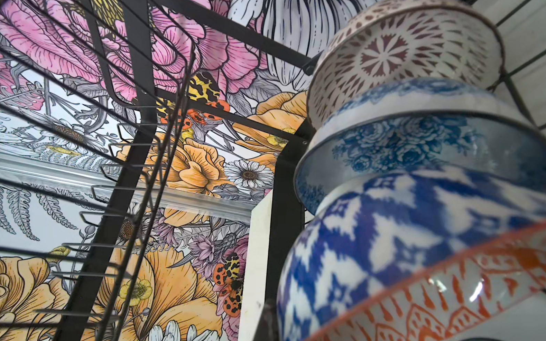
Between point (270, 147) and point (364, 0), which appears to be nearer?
point (364, 0)

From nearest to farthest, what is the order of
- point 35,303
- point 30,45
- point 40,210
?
point 30,45 → point 35,303 → point 40,210

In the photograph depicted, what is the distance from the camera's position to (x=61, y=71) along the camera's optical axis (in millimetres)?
349

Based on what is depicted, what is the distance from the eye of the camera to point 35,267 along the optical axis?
51.5 centimetres

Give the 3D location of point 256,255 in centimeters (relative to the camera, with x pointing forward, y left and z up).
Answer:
(55.4, 3.9, -19.3)

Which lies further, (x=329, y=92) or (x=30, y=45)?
(x=30, y=45)

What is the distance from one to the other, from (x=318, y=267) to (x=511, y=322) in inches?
4.42

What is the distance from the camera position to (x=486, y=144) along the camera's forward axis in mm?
121

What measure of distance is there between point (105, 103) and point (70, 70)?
60 millimetres

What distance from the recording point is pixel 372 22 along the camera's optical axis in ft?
0.38

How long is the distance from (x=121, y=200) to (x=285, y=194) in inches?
7.56

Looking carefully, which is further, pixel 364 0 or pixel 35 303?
pixel 35 303

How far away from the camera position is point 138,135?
27.7cm

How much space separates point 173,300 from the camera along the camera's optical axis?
578mm

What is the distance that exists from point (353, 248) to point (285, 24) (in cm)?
26.1

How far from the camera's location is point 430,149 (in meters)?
0.15

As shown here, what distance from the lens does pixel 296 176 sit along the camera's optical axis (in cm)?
13.0

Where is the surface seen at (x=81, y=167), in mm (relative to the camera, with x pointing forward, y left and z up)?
(584, 462, 7)

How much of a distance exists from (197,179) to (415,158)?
53.6 cm

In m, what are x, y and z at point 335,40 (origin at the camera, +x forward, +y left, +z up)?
(0.132, -0.036, 0.068)

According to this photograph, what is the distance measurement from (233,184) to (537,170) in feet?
1.84

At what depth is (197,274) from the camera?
620 millimetres

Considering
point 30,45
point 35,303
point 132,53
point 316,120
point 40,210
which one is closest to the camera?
point 316,120
